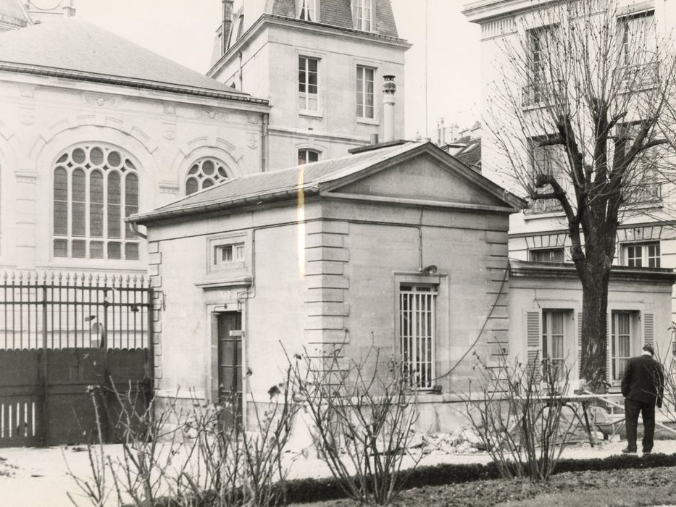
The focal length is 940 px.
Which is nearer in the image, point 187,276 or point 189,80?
point 187,276

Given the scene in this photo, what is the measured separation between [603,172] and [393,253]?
573cm

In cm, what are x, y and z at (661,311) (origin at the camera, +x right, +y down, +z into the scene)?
(848, 153, 2452)

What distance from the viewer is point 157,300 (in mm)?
21305

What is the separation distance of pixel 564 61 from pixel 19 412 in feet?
45.5

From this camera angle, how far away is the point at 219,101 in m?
35.0

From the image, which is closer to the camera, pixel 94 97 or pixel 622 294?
pixel 622 294

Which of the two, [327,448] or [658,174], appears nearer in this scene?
[327,448]

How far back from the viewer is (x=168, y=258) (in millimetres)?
21130

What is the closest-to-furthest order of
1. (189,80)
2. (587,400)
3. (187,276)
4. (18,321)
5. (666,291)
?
(587,400) → (187,276) → (666,291) → (18,321) → (189,80)

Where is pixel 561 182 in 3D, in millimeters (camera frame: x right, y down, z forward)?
(7532, -2401, 31463)

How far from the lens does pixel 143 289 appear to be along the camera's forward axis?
823 inches

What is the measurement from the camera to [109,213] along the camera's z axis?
32.8 m

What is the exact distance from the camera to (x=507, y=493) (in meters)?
11.7

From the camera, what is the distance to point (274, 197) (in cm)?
1807

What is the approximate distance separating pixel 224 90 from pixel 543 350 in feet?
61.2

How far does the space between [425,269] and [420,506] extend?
831cm

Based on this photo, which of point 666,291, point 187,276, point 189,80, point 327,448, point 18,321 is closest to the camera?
point 327,448

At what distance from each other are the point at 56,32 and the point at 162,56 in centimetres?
418

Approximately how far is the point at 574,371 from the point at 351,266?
25.6 ft

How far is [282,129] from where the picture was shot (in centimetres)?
3752

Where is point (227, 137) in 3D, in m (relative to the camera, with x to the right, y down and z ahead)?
(-4.19, -4.40, 35.70)

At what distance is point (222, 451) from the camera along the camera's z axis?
939 cm
